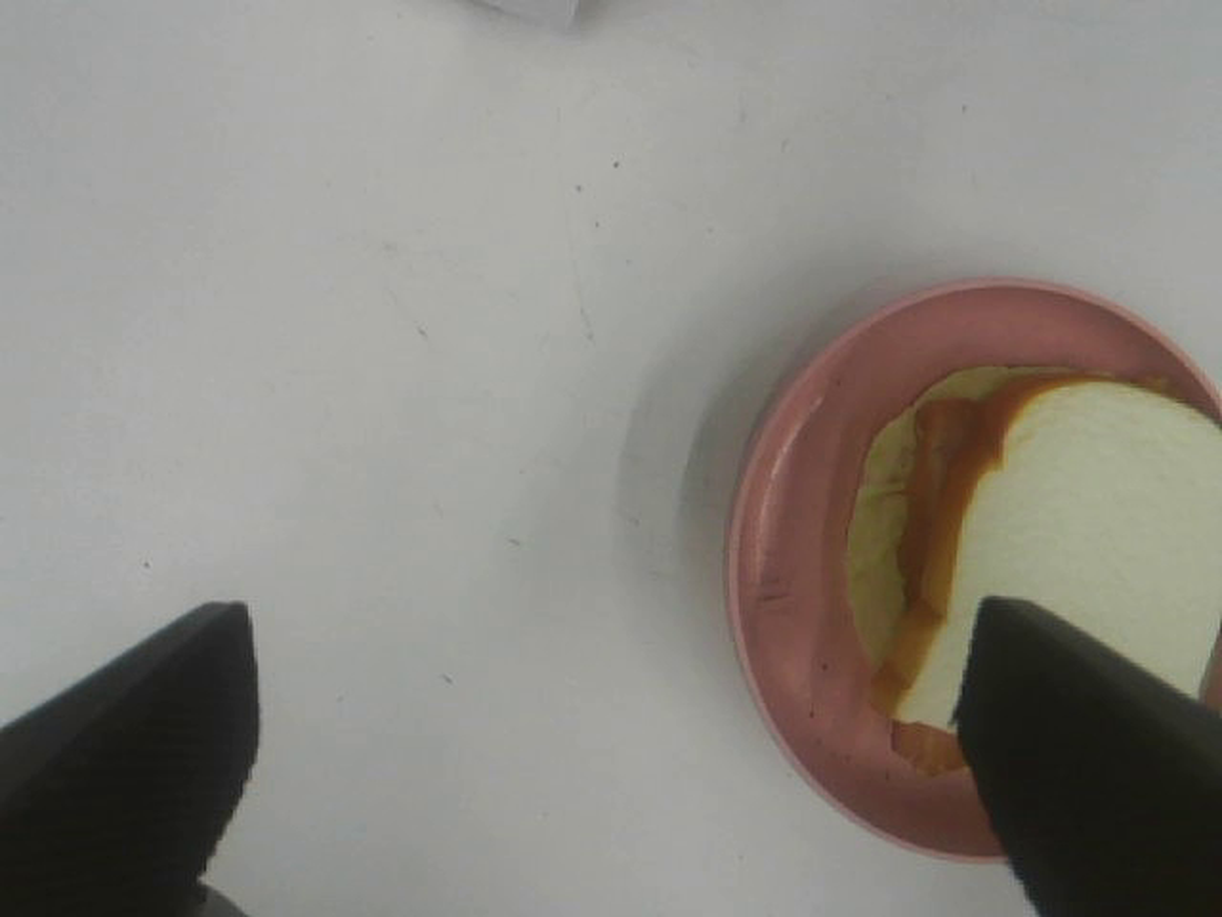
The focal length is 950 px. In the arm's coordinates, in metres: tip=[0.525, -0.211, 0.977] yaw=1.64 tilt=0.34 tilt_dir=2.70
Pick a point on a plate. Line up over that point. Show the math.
Plate: at (783, 572)
Going straight down, the gripper lands at: (489, 461)
Offset right in the picture ≈ 0.107 m
Offset up in the picture ≈ -0.041 m
Picture right, in the arm's axes = (cos(yaw), sin(yaw)) = (cos(1.64), sin(1.64)) = (-0.069, 0.998)
Picture up, in the arm's axes = (-sin(yaw), cos(yaw)) = (-0.998, -0.069)
Move = offset right × picture right + offset up × picture up = 0.107 × (-0.069, 0.998) + (-0.041) × (-0.998, -0.069) = (0.034, 0.110) m
Goal = tip + move = (0.525, -0.211) + (0.034, 0.110) = (0.559, -0.101) m
Distance to move = √(0.034² + 0.110²) = 0.115 m
Lined up to begin with (within 0.02 m)? 0.115 ≥ 0.02, so no
